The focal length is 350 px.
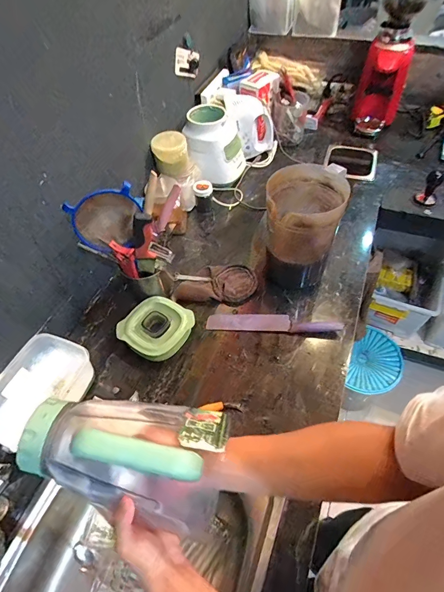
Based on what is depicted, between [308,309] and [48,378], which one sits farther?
[308,309]

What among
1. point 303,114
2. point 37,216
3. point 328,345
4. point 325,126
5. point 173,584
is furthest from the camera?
point 325,126

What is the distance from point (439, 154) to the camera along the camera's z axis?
1125mm

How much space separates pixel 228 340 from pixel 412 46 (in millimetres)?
1084

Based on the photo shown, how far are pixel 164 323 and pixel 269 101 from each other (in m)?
0.82

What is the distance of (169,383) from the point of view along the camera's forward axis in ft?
2.32

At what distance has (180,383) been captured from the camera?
0.70 meters

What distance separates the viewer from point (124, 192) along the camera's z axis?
0.64 m

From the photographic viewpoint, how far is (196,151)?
99.4cm

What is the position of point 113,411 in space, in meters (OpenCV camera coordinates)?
(-0.137, 0.146, 0.438)

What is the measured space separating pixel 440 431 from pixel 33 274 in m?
0.69

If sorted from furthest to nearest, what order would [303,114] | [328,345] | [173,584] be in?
[303,114]
[328,345]
[173,584]

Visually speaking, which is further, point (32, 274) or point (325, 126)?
point (325, 126)

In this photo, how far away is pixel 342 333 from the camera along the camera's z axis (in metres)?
0.75

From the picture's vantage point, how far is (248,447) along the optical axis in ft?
1.30

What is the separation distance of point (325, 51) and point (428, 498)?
1.39 m

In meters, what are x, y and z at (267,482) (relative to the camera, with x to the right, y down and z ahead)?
(0.052, 0.209, 0.390)

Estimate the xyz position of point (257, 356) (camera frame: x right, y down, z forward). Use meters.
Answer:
(0.075, 0.127, 0.733)

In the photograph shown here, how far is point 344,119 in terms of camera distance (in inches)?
50.48

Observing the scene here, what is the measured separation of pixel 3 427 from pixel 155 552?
0.39 meters

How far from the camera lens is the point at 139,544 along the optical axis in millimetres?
391

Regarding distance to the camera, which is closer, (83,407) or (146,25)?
(83,407)

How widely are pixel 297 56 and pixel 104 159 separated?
90.4cm
